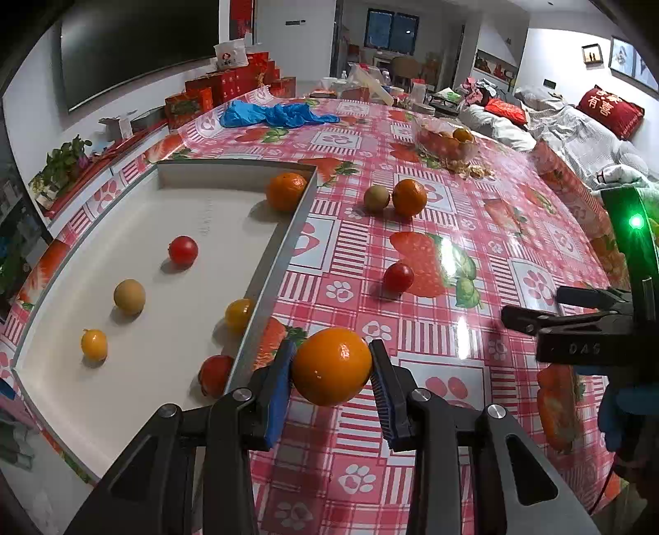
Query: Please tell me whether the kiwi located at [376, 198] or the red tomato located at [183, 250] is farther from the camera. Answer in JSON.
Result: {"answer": "kiwi"}
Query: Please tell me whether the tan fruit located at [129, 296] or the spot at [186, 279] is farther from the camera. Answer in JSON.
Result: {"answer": "spot at [186, 279]"}
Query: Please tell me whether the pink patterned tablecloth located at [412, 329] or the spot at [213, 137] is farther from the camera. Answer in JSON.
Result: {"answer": "spot at [213, 137]"}
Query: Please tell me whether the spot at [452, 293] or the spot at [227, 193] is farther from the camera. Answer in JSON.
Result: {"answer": "spot at [227, 193]"}
